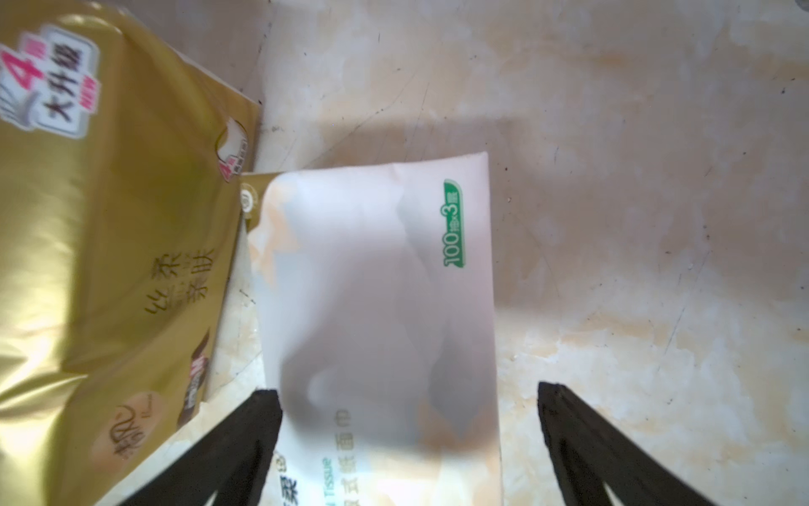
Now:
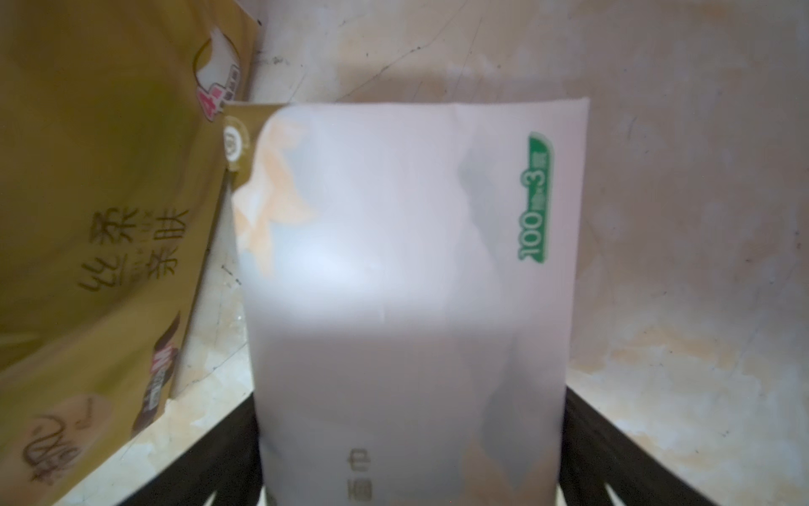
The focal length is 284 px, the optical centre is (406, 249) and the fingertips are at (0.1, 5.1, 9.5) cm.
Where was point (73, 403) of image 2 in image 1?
[140, 398]
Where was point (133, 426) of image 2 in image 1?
[177, 421]
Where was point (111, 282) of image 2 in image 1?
[164, 306]
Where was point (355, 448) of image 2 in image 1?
[339, 409]
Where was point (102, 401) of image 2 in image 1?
[158, 397]
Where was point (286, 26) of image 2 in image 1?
[280, 102]
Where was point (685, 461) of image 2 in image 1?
[638, 427]
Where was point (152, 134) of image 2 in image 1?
[189, 199]
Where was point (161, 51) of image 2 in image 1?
[194, 143]
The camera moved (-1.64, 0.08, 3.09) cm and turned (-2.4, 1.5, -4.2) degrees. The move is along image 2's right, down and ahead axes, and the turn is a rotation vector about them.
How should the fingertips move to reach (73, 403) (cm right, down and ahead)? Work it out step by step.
Same point in image 1: (140, 398)
Lens distortion: small
Corrected for the turn = (140, 398) rotated by (2.4, -1.5, 4.2) degrees = (121, 367)
Parallax in x = 121 - 73 = 48 px
Pixels from centre = 121 - 406 = -285 px
Depth = (focal length * move right - pixels from centre * move ahead) / parallax = (284 * (-1.64) - (-285) * 3.09) / 48 = (-465.76 - (-880.65)) / 48 = 414.89 / 48 = 8.6 cm
Right of the camera ≈ -10.1 cm
Down from the camera ≈ 4.4 cm
From the fingertips = (right, down, depth) - fingertips = (-10.1, 4.4, 8.6) - (0.1, 5.1, 9.5) = (-10.2, -0.7, -0.9) cm
Between the fingers? no
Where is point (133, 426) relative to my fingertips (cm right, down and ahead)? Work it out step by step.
Same point in image 1: (177, 421)
Lens distortion: small
Corrected for the turn = (177, 421) rotated by (2.4, -1.5, 4.2) degrees = (158, 391)
Parallax in y = 391 - 426 = -35 px
Pixels from centre = 391 - 249 = 142 px
Depth = (focal length * move down - pixels from centre * move ahead) / parallax = (284 * 0.08 - 142 * 3.09) / (-35) = (22.72 - 438.78) / (-35) = -416.06 / (-35) = 11.9 cm
Right of the camera ≈ -11.5 cm
Down from the camera ≈ 7.0 cm
From the fingertips = (right, down, depth) - fingertips = (-11.5, 7.0, 11.9) - (0.1, 5.1, 9.5) = (-11.6, 1.9, 2.4) cm
Between the fingers? no
